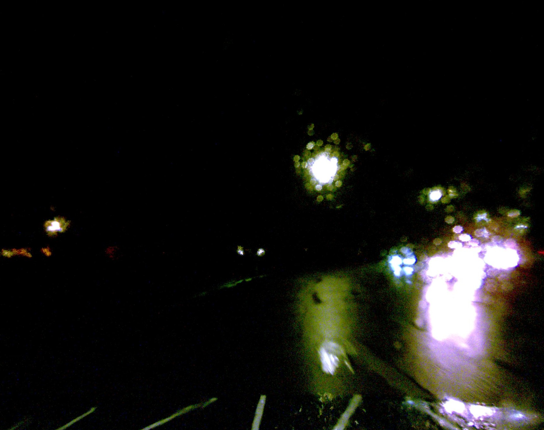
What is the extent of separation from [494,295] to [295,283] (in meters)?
8.59

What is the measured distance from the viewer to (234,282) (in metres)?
14.9

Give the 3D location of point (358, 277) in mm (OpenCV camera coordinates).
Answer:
(5777, 4063, 17867)

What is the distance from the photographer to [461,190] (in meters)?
21.5

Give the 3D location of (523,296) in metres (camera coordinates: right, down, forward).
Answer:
(8.53, 2.74, 9.27)

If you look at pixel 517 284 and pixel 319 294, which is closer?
pixel 319 294

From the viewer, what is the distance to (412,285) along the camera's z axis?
13.1 m

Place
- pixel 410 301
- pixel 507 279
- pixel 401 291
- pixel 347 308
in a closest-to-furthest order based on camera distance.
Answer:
pixel 347 308
pixel 410 301
pixel 401 291
pixel 507 279

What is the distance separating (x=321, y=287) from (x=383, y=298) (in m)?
3.51

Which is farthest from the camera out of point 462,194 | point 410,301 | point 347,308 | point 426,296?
point 462,194

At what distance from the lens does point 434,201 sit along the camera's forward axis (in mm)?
48513

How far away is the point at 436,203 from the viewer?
48239mm

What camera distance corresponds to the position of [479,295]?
31.8 ft

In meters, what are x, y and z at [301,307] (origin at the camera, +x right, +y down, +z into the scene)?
(0.97, 2.77, 8.14)

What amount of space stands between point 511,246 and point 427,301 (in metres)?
94.2

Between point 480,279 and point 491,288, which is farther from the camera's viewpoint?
point 480,279

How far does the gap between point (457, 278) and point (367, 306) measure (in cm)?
1073

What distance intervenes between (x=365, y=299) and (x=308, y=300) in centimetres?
200

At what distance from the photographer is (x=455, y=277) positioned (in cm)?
1596

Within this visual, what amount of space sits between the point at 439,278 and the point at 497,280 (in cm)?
269

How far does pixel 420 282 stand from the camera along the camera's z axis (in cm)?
1425

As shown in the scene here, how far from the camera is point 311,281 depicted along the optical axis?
53.6ft

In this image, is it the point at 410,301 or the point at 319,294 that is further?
the point at 319,294
